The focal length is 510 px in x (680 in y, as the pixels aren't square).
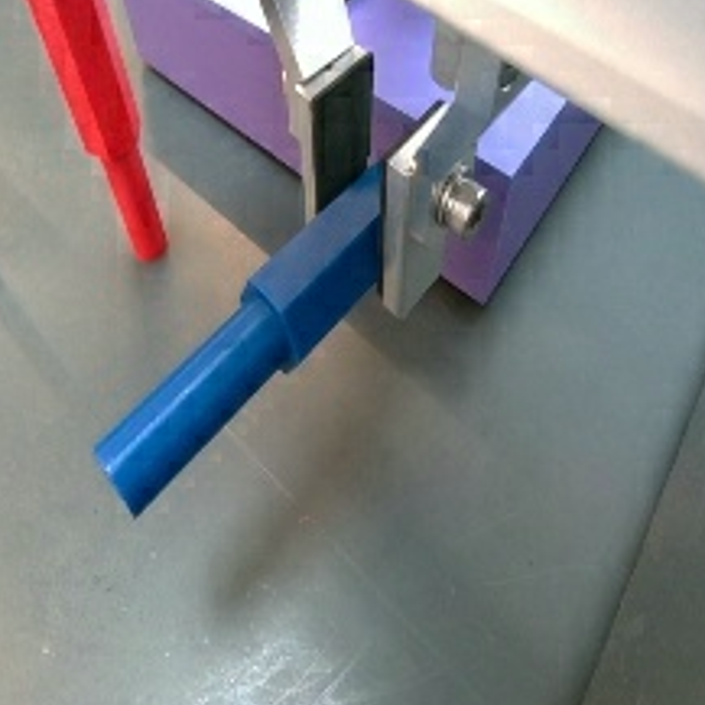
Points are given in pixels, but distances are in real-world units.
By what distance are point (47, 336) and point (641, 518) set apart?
0.232 m

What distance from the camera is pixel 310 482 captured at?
0.178 meters

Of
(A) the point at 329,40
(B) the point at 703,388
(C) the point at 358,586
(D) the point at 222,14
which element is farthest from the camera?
(D) the point at 222,14

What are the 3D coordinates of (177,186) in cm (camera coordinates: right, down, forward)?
(-8.6, -6.1, 24.7)

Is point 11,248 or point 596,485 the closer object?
point 596,485

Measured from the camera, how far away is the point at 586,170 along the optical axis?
0.250m

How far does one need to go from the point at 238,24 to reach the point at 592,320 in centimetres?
17.7

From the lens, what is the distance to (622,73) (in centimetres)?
6.2

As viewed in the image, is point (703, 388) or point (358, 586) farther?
point (703, 388)

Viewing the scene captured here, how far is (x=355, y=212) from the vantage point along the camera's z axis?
0.143 m

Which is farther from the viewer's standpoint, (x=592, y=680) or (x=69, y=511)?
(x=69, y=511)

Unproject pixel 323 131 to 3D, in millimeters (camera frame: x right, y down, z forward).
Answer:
(-8, -47, 142)

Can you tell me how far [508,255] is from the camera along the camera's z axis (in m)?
0.203

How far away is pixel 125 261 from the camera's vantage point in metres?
0.226

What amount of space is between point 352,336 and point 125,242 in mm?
113

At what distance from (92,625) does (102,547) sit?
0.063 ft

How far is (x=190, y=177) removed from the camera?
0.823 ft

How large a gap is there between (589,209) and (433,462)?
12.7cm

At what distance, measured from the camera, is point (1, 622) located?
0.514ft

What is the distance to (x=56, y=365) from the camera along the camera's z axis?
0.201 metres

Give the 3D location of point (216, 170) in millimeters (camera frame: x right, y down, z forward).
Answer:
(-68, -68, 252)

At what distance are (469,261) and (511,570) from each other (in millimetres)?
86

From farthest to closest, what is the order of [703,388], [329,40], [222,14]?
[222,14] → [703,388] → [329,40]
